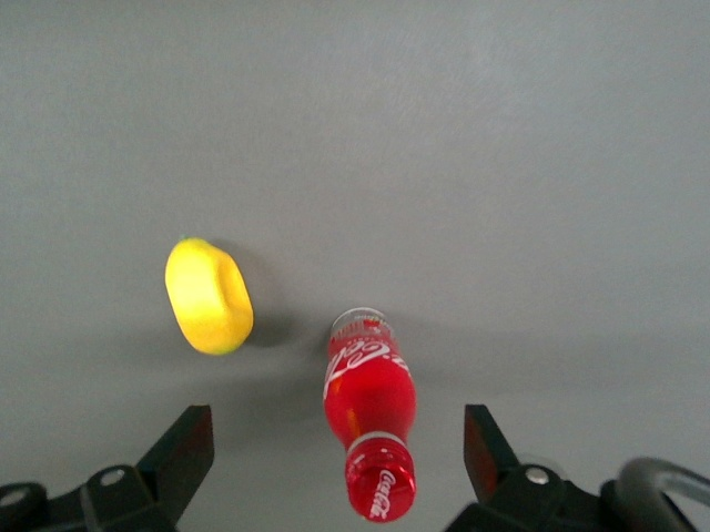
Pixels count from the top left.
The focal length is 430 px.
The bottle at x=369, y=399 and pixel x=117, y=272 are 0.226 metres apart.
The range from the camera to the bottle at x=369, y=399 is 0.200 metres.
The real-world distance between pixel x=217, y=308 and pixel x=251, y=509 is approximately 0.190 metres.
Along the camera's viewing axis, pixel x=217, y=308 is 0.275 metres out.
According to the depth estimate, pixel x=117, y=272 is 0.316 metres from the camera.
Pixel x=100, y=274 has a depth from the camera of 0.315 metres.
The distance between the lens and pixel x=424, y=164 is 0.317 metres.
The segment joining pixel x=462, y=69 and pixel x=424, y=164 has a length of 0.073 metres.
